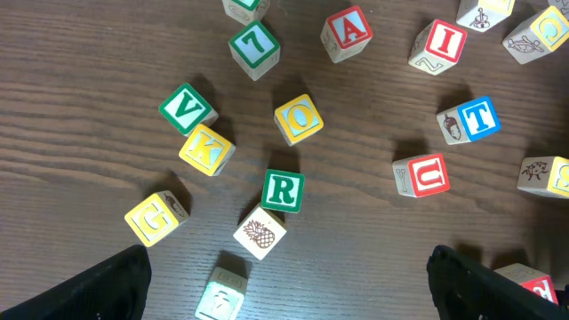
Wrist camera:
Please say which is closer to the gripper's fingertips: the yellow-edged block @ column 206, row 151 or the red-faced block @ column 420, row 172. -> the yellow-edged block
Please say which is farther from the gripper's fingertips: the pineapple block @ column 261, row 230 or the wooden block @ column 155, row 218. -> the wooden block
